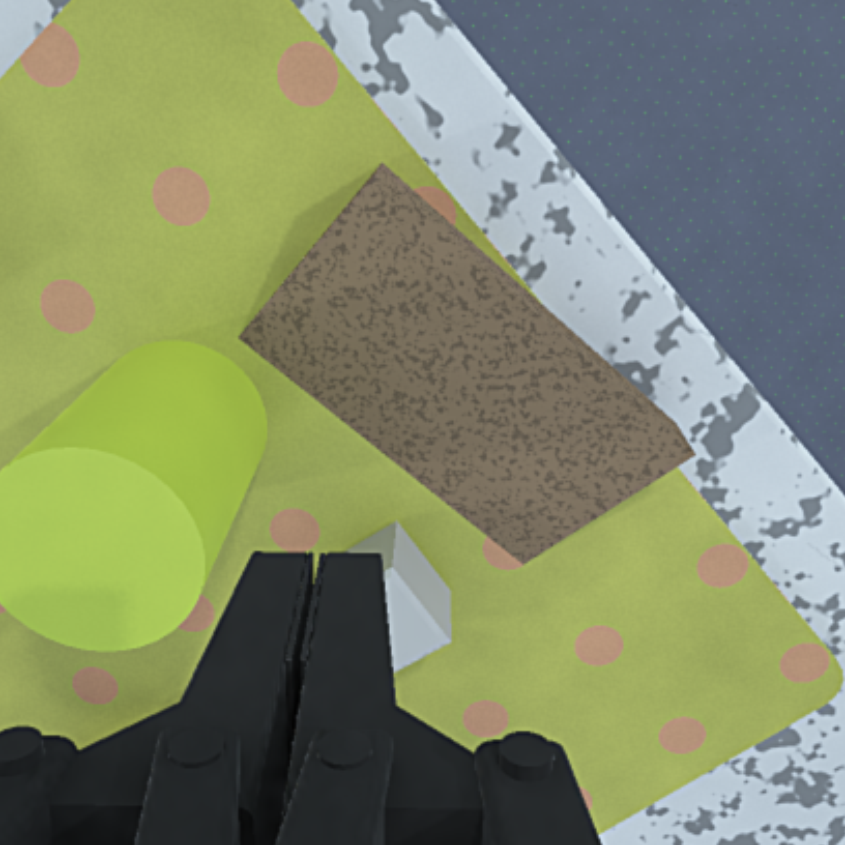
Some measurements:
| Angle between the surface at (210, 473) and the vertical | 0 degrees |
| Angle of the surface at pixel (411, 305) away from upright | 71 degrees |
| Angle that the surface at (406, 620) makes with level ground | 1 degree |
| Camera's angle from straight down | 22 degrees |
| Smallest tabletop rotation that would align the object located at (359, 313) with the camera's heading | 52 degrees |
